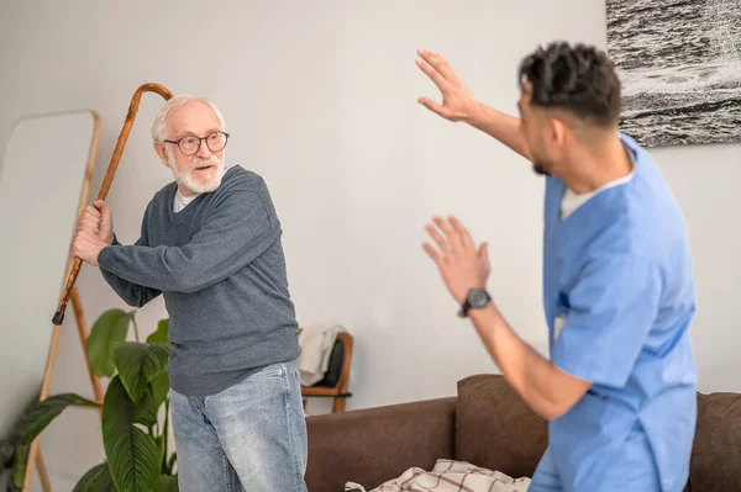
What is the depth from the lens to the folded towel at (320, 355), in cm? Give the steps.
Opposite edges: (313, 325), (313, 385)
True size across the line of sight ~ 22.0 cm
Size in the image = 385 - 325 = 60 px
Focal length ~ 980 px
Depth = focal length * true size / size in the image = 980 * 22.0 / 60 = 359.3 cm
